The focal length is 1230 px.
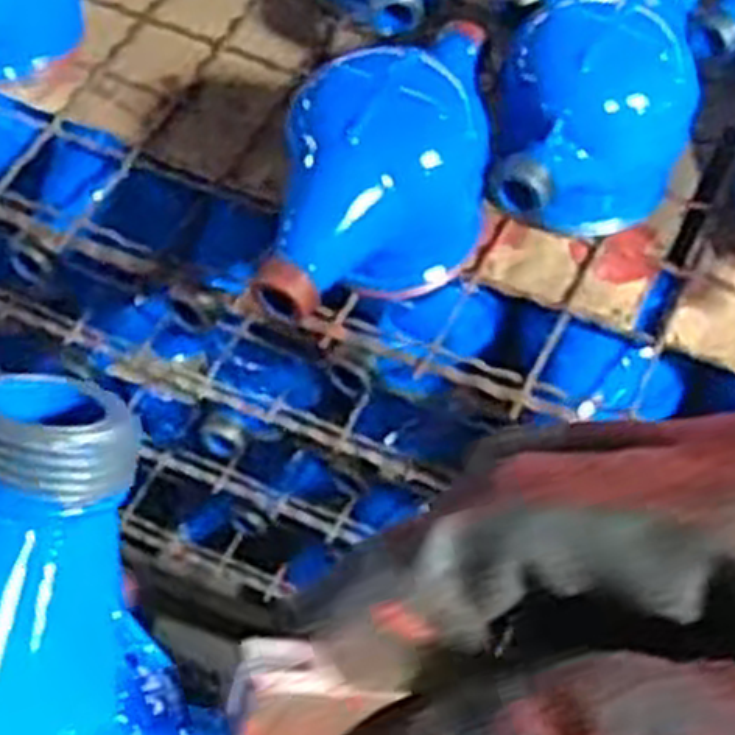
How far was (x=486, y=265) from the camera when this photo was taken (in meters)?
0.547

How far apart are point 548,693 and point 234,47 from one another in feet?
1.658

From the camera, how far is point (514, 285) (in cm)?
54.0

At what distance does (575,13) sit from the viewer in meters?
0.517

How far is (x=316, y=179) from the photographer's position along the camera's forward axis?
0.478 m

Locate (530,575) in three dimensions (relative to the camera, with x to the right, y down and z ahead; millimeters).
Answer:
(25, 32, 186)

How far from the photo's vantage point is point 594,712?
169mm

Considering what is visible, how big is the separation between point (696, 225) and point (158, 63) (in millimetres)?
274

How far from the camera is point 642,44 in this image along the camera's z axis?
0.506 meters

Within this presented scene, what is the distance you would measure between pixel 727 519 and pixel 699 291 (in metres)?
0.373

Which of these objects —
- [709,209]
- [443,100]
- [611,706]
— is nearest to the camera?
[611,706]

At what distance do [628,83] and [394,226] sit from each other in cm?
11.8

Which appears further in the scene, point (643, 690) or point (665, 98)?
point (665, 98)

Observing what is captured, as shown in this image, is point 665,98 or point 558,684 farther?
point 665,98

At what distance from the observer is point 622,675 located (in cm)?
17.4

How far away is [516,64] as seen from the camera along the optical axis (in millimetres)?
522

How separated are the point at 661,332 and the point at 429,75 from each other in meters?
0.147

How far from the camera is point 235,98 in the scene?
0.613m

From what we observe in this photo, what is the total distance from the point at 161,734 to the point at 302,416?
0.410 m

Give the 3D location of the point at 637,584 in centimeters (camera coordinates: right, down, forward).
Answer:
(4.0, 3.3, 18.2)

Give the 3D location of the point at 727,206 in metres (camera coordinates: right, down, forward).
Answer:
(0.167, -0.074, 0.564)

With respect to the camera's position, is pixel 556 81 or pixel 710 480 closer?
pixel 710 480

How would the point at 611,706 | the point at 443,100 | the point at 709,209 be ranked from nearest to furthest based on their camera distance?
the point at 611,706 < the point at 443,100 < the point at 709,209
